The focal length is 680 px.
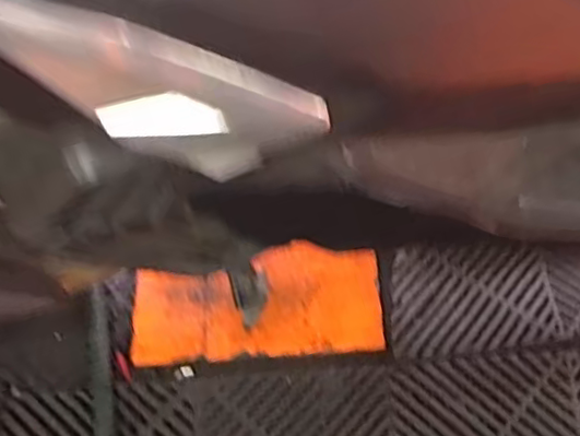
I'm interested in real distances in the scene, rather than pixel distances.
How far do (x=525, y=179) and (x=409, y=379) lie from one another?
0.32 meters

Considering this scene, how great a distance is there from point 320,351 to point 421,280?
0.460ft

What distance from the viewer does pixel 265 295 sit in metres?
0.76

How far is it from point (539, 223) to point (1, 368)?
1.874 ft

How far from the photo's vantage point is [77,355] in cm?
74.8

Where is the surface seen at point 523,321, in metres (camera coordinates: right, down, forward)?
(0.265, 0.118, 0.739)

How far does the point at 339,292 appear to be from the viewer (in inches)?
30.51

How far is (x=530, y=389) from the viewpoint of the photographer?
2.296ft

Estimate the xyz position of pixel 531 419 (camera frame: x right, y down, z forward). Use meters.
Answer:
(0.256, 0.214, 0.686)

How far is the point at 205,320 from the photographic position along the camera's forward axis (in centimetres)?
76.9

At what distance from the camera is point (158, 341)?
761 millimetres

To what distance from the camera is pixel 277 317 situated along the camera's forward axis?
76.8 cm

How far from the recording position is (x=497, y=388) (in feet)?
2.32

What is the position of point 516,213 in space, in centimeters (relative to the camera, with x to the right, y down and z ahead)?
(15.9, -0.3, 46.2)

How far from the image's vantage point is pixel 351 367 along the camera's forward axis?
0.73 m

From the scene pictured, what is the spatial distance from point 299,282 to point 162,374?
0.589 ft

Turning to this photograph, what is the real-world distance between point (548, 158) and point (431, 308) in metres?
0.31
